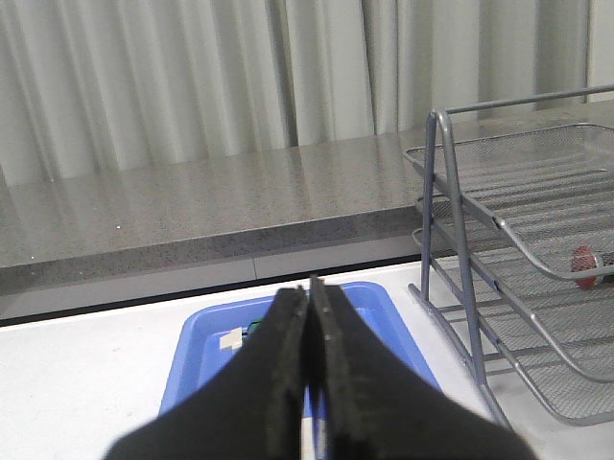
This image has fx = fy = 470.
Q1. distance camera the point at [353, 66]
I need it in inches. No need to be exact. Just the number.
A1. 49

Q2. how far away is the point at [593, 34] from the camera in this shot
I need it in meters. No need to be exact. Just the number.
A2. 1.26

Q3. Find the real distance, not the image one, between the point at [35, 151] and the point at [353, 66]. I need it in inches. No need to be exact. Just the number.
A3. 35

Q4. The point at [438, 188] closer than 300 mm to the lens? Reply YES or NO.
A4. NO

